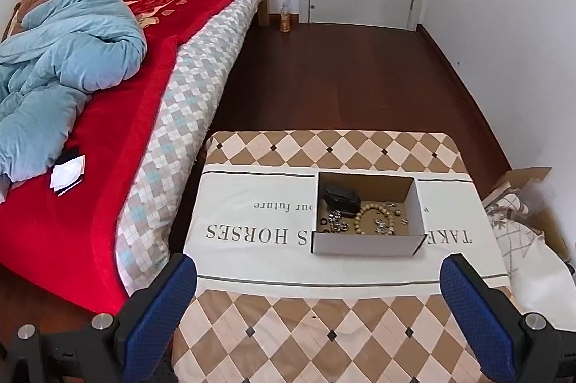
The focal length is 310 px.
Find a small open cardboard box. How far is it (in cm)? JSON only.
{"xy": [367, 245], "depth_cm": 47.6}
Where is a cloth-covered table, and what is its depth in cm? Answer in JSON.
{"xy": [314, 334], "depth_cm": 40.9}
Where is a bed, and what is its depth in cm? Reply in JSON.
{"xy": [153, 108], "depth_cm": 67.4}
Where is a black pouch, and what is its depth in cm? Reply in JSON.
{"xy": [341, 201], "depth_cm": 53.4}
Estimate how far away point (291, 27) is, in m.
2.15
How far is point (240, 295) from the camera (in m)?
0.44
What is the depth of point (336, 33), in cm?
211.5
